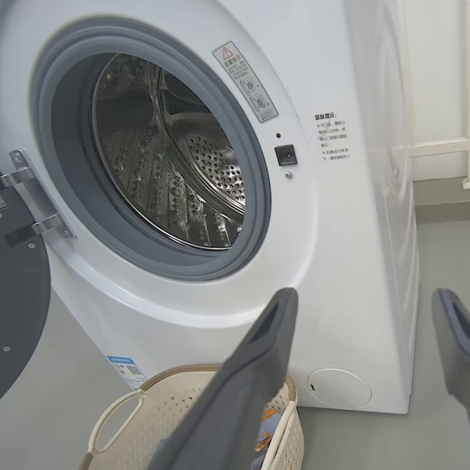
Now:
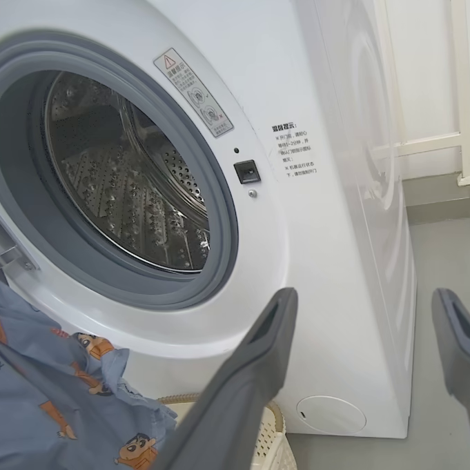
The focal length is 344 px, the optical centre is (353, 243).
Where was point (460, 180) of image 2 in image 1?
[465, 184]
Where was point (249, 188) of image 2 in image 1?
[286, 169]
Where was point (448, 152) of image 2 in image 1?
[455, 156]
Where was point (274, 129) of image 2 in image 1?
[316, 117]
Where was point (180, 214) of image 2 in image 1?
[200, 199]
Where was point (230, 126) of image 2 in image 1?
[275, 113]
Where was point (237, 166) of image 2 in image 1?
[277, 150]
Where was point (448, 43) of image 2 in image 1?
[461, 52]
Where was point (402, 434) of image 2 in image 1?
[404, 410]
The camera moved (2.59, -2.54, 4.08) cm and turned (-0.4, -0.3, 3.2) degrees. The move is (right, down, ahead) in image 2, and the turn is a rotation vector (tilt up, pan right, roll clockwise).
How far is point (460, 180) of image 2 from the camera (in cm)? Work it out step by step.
In image 1: (465, 184)
Lens distortion: small
With the camera's turn undone = (465, 184) rotated by (0.4, 0.3, -3.2) degrees = (464, 175)
Parallax in y = 175 − 180 = -5 px, too small to triangulate
Depth by eye ≈ 109.1 cm
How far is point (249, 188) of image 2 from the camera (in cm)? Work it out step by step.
In image 1: (286, 169)
Lens distortion: small
With the camera's turn undone = (286, 169) rotated by (0.4, 0.3, -3.2) degrees = (284, 170)
Parallax in x = 284 − 249 = 35 px
Pixels from centre = 284 − 353 = -69 px
Depth = (focal length × move right − pixels from centre × move ahead) / parallax = (344 × 2.59 − (-69) × 4.08) / 35 = (890.96 − (-281.52)) / 35 = 1172.48 / 35 = 33.5 cm
